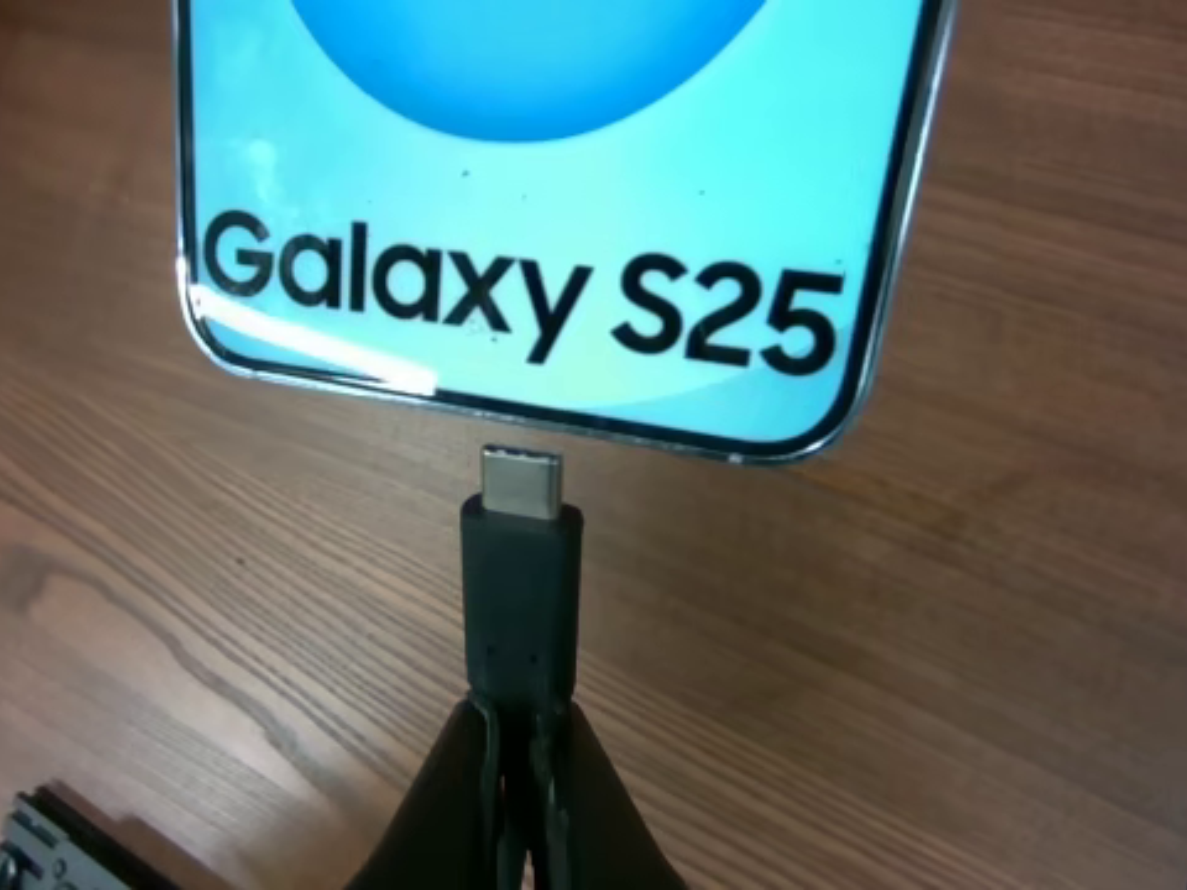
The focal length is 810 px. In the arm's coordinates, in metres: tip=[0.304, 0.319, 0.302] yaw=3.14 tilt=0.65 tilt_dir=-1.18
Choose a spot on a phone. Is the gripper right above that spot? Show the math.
Phone: pixel (545, 206)
Spot straight below the gripper: (701, 617)
Gap right in the image ≈ 0.012 m (measured parallel to the ground, though from here the point appears left of the landing spot)
Gap up in the image ≈ 0.052 m
Image right, in the arm's axes = (cos(yaw), sin(yaw)) = (cos(3.14), sin(3.14)) = (-1.000, 0.002)
Image up, in the arm's axes = (-sin(yaw), cos(yaw)) = (-0.002, -1.000)
Move = gap right · image right + gap up · image up = 0.012 · (-1.000, 0.002) + 0.052 · (-0.002, -1.000) = (-0.012, -0.052) m
Goal = tip + move = (0.304, 0.319) + (-0.012, -0.052) = (0.292, 0.267) m
Length of the move = √((-0.012)² + (-0.052)²) = 0.053 m
Lined up (within 0.02 m)? 0.053 ≥ 0.02, so no
